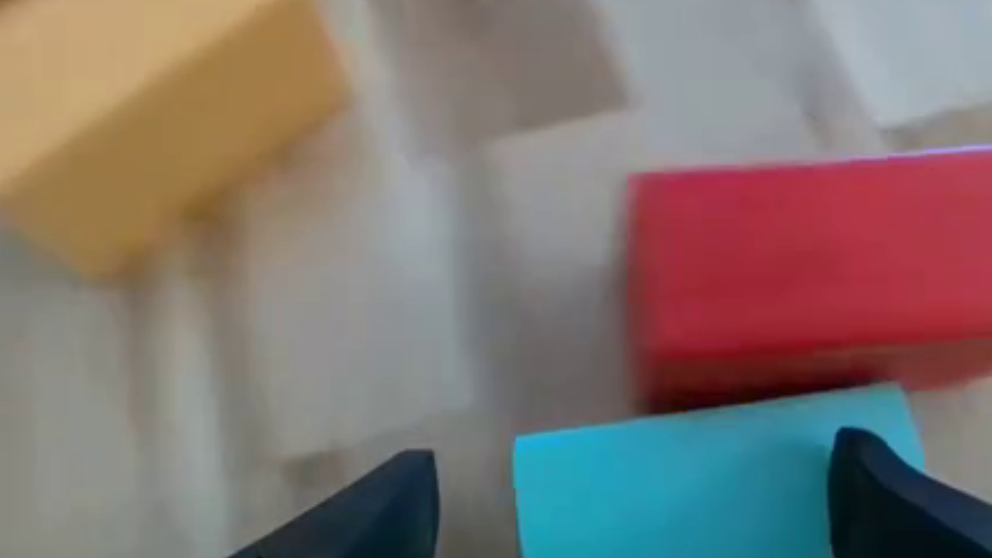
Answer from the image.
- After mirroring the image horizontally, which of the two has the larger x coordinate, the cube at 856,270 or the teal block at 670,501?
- the teal block
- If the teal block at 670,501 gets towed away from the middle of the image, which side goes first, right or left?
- right
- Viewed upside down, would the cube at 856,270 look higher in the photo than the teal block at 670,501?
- no
